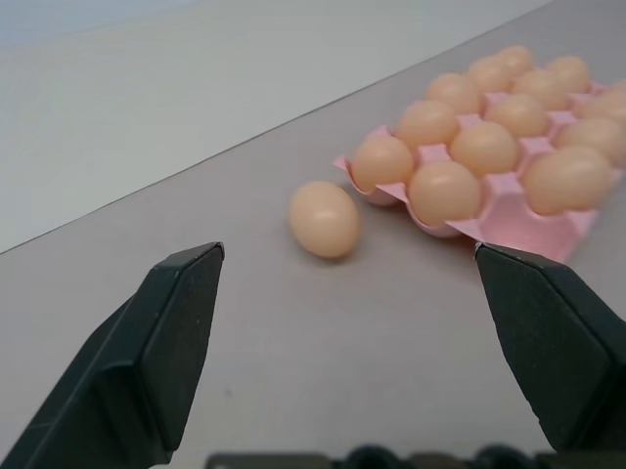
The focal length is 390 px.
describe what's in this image A gripper with two dark jaws is over a grey surface with a single egg in front of it and a pink carton full of eggs to the right.
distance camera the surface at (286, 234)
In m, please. 0.228 m
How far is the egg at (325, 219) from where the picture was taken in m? 0.201 m
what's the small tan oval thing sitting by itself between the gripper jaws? It's an egg.
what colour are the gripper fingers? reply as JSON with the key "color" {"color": "black"}
